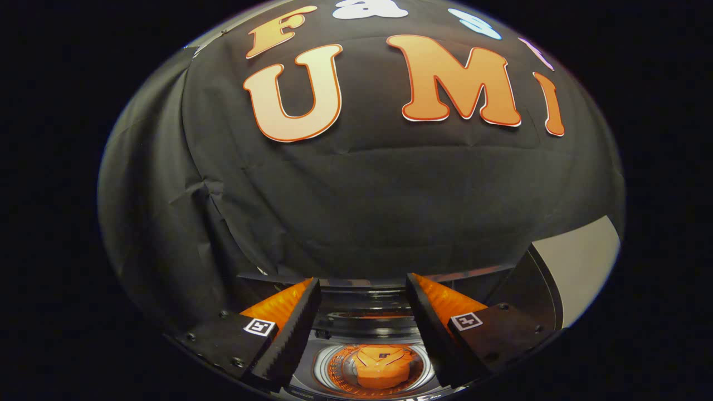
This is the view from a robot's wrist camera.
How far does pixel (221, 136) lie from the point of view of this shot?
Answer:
43.0 centimetres
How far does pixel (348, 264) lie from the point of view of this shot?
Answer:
68.3 centimetres
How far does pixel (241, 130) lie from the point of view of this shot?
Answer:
43.4 centimetres
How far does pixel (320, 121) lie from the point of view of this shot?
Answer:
40.5 centimetres
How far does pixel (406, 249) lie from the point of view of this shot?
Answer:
59.4 centimetres
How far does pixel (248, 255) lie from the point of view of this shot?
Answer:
58.6 centimetres
